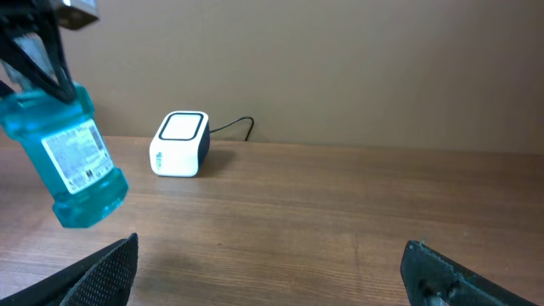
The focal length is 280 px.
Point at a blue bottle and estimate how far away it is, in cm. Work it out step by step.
Position in the image: (52, 126)
Edges: (33, 90), (108, 215)
Apparent span = √((108 - 33)² + (215 - 90)²) = 146 px
Real span ≈ 12.1 cm
Distance from the camera = focal length × real span / apparent span = 280 × 12.1 / 146 = 23.2 cm
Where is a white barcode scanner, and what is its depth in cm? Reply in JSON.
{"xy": [180, 143], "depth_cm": 48.5}
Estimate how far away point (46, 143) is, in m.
0.224
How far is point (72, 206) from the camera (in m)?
0.237
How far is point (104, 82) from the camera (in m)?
0.623
